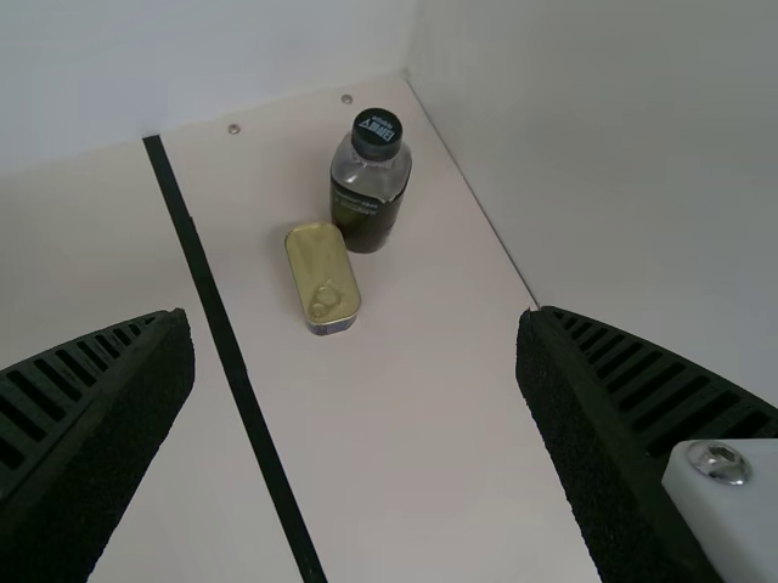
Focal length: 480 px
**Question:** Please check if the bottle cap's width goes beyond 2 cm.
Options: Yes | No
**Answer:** Yes

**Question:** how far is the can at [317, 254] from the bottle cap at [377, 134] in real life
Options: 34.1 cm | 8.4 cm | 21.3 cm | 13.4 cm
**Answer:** 13.4 cm

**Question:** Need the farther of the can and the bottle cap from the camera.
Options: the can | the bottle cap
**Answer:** the can

